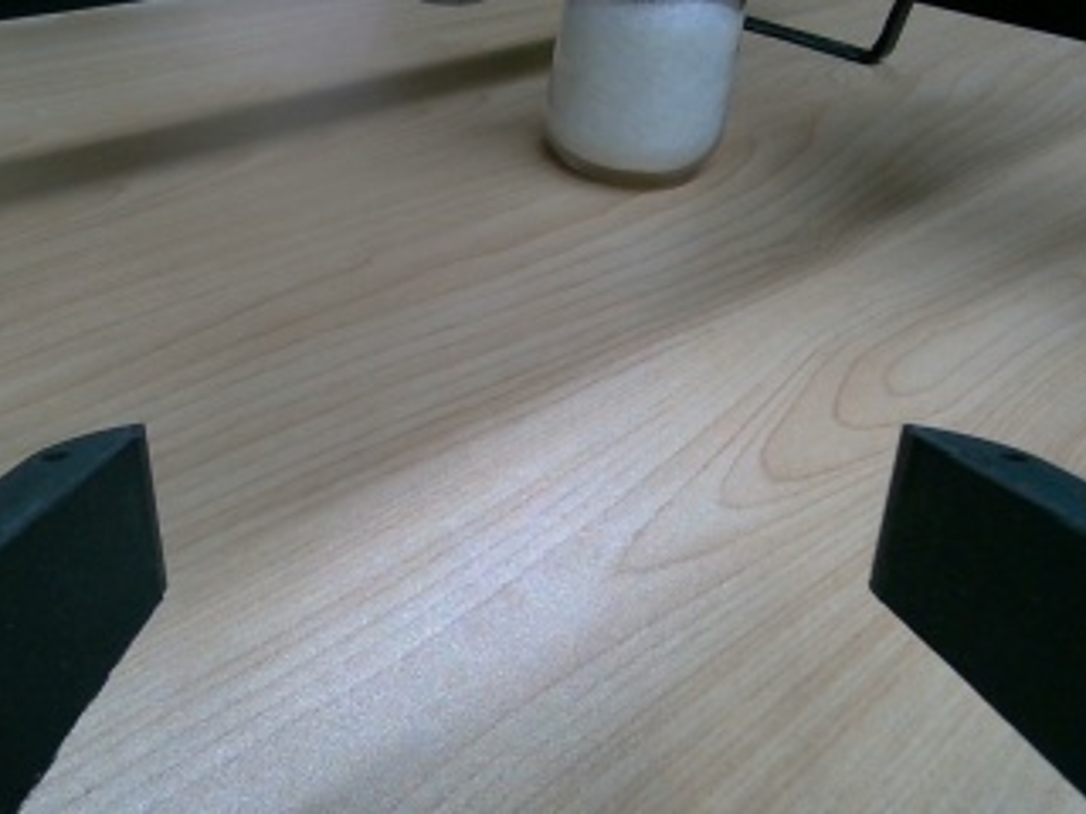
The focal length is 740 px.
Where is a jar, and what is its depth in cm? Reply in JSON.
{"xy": [643, 59], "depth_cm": 33.9}
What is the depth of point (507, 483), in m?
0.23
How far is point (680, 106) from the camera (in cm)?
35.1
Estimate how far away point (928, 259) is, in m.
0.33
